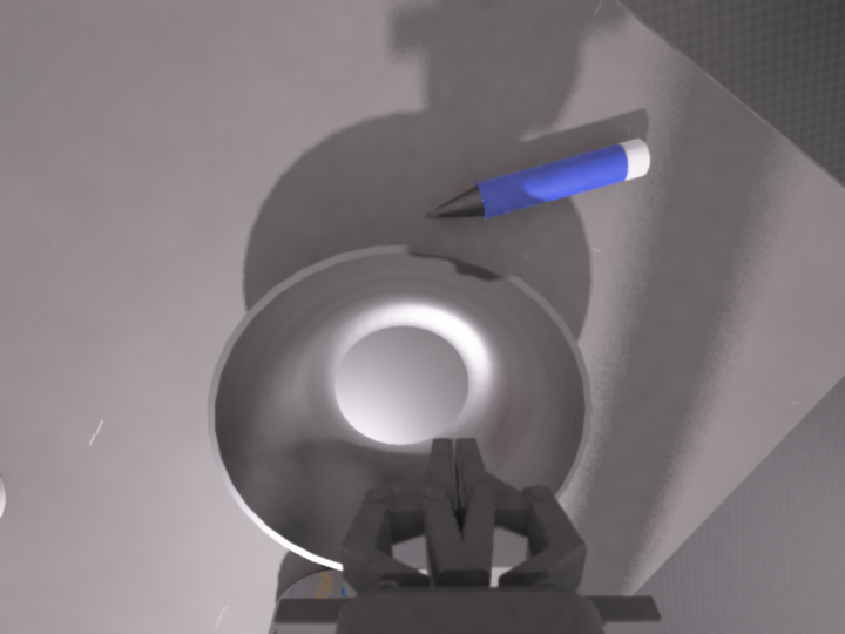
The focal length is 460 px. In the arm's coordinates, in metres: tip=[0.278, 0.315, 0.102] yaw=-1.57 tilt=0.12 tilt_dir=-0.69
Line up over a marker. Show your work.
Marker: at (549, 182)
Going straight down, the gripper lands at: (433, 358)
Offset right in the picture ~ 0.051 m
Offset up in the picture ~ 0.085 m
Picture right, in the arm's axes = (cos(yaw), sin(yaw)) = (cos(-1.57), sin(-1.57)) = (0.001, -1.000)
Picture up, in the arm's axes = (-sin(yaw), cos(yaw)) = (1.000, 0.001)
Move = offset right * picture right + offset up * picture up = 0.051 * (0.001, -1.000) + 0.085 * (1.000, 0.001) = (0.085, -0.051) m
Goal = tip + move = (0.278, 0.315) + (0.085, -0.051) = (0.363, 0.264) m
Length of the move = sqrt(0.085**2 + (-0.051)**2) = 0.099 m
Lined up before moving (within 0.02 m)? 0.099 >= 0.02, so no
